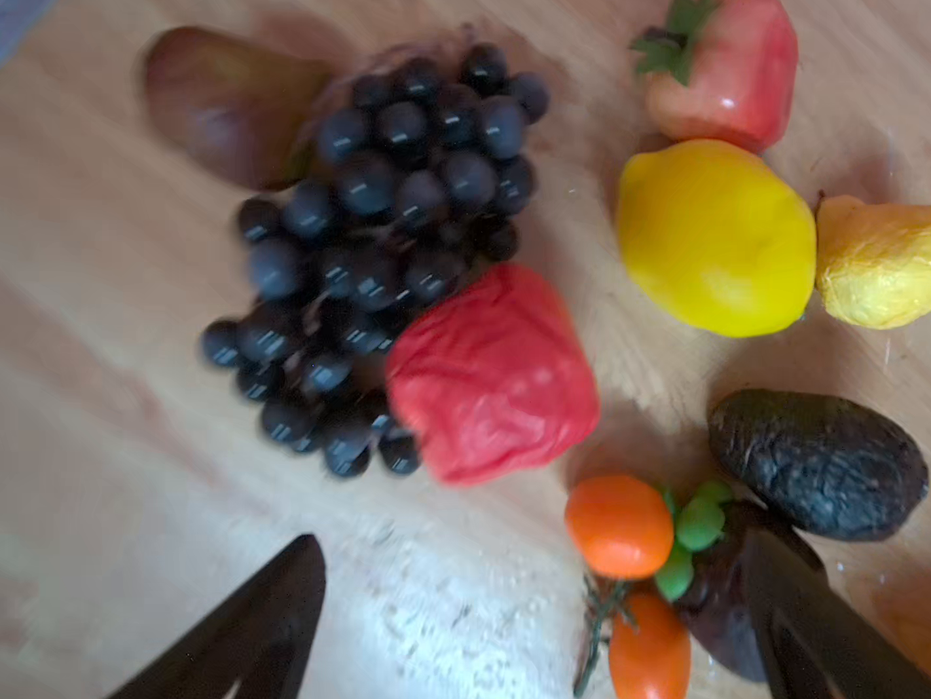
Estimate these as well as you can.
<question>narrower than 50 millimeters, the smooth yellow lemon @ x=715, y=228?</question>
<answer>no</answer>
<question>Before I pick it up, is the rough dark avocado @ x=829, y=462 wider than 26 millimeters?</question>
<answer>yes</answer>
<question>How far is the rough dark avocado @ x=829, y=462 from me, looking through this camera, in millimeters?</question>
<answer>168 millimeters</answer>
